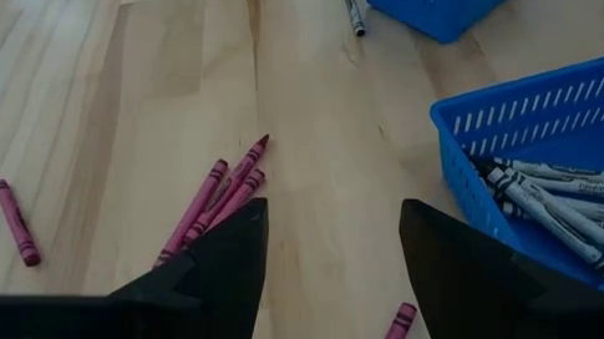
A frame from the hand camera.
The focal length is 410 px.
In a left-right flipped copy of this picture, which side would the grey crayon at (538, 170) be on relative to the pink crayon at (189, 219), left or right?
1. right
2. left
2
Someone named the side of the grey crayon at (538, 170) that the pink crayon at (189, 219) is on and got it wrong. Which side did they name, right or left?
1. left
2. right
2
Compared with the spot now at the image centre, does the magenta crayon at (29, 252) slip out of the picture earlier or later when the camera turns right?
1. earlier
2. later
1
